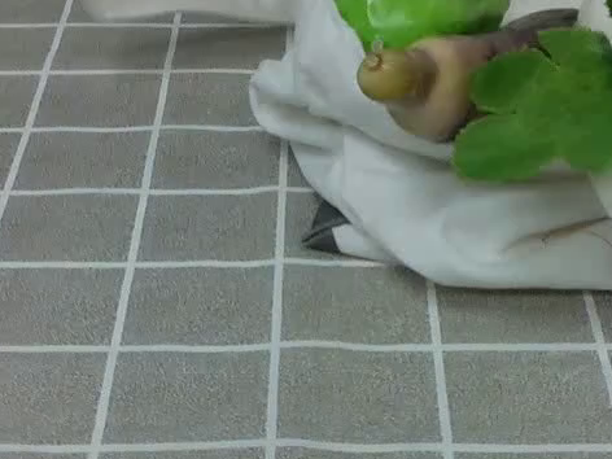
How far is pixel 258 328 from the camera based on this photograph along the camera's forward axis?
0.345 metres

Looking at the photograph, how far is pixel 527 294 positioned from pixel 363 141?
0.224ft

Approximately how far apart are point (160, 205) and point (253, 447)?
11.5 centimetres

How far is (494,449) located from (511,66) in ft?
0.328

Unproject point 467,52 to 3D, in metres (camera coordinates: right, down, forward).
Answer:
(0.043, -0.047, 0.315)

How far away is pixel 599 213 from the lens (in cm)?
34.1

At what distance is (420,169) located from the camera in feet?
1.152

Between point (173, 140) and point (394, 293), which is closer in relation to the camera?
point (394, 293)

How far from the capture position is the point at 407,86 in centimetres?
30.5

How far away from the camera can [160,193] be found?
0.400 metres

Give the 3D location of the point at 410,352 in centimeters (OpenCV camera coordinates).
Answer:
(3.0, 3.5, 33.7)

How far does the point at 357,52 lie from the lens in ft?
1.149

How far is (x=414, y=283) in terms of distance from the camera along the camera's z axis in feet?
1.181

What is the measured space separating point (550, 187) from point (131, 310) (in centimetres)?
12.9

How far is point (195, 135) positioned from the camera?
0.429 metres

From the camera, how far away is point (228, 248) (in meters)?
0.376

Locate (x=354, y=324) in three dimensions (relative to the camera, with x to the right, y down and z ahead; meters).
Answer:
(0.014, 0.028, 0.346)

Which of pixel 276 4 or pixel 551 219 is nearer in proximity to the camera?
pixel 551 219

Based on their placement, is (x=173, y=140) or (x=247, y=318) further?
(x=173, y=140)

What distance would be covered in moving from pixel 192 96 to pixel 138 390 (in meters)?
0.157

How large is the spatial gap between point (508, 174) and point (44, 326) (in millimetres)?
143
